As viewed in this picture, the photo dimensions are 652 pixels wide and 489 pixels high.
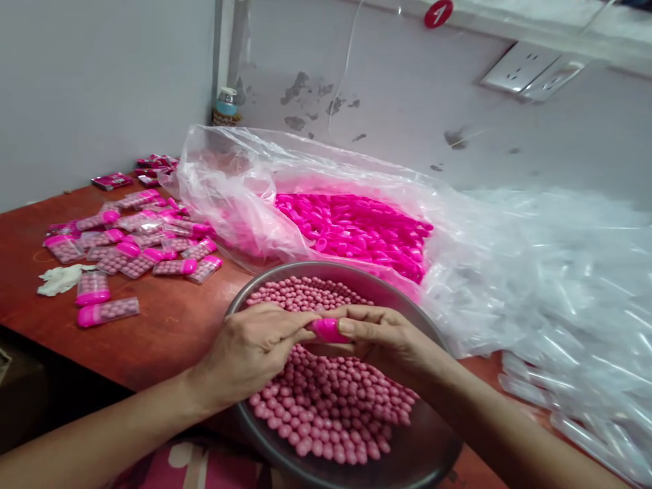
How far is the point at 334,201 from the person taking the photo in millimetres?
537

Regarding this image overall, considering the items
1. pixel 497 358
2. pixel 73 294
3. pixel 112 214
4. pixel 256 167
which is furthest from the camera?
pixel 497 358

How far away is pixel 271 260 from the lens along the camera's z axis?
0.403 meters

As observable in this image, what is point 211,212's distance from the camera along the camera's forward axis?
0.393 m

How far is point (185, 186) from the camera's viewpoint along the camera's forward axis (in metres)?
0.350

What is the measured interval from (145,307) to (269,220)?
0.285m

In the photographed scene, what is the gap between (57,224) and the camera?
0.282 m

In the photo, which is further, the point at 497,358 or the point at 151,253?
the point at 497,358

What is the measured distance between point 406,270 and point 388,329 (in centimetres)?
30.5

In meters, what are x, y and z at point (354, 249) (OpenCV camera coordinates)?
(0.051, 0.012, 0.455)

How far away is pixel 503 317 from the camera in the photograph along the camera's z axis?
18.54 inches

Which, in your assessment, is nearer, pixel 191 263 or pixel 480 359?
pixel 191 263

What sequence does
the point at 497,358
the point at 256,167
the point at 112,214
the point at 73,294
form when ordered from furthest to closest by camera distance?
the point at 497,358, the point at 256,167, the point at 112,214, the point at 73,294

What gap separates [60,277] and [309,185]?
1.788 ft

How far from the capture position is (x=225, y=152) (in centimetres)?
46.8

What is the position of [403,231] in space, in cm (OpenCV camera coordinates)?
(16.4, -3.9, 53.8)

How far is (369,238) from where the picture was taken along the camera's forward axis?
48.9cm

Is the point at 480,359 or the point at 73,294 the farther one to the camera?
the point at 480,359

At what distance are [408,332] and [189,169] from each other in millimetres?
505

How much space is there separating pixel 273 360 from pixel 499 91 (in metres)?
0.874

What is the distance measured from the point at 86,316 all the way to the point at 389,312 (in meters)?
0.382

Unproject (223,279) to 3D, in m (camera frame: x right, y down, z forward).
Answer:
(-0.192, 0.087, 0.365)

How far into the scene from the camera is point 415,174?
0.549 meters
